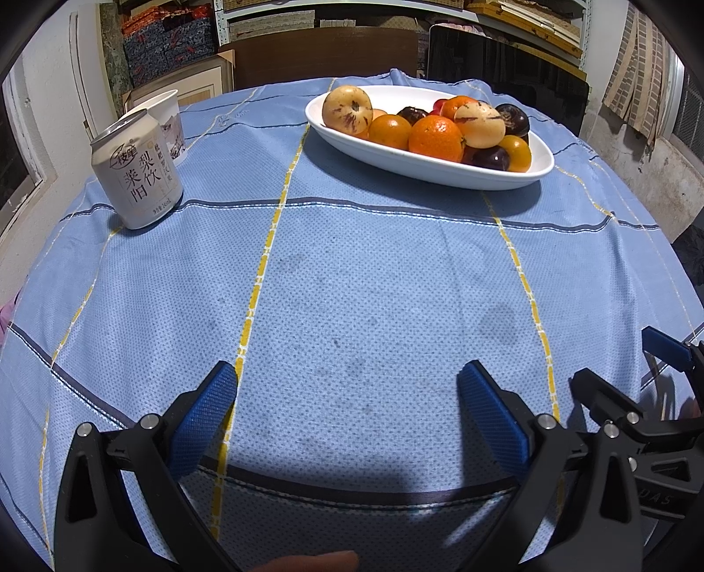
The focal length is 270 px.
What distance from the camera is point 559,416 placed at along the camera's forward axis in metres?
0.094

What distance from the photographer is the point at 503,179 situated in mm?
151

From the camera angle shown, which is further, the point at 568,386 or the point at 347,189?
the point at 347,189

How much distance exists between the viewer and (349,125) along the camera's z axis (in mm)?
172

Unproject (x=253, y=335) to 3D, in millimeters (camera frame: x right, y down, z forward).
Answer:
(-46, 22, 125)

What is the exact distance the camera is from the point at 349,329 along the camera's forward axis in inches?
4.98

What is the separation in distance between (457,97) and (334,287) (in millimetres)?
221

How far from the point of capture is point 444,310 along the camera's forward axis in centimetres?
13.1

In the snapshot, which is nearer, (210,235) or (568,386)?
(568,386)

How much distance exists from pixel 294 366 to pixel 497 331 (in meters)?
0.102

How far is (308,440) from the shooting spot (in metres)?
0.097

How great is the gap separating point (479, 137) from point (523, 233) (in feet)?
0.259

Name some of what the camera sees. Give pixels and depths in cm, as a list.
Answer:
- blue tablecloth [352, 286]: 14.0 cm

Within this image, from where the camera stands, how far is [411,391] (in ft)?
0.357

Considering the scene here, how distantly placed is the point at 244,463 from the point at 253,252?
11.6 centimetres

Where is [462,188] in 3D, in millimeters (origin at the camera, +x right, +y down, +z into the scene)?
(92, -81, 193)

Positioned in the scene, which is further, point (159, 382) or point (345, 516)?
point (159, 382)

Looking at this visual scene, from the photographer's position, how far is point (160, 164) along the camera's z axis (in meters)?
0.154
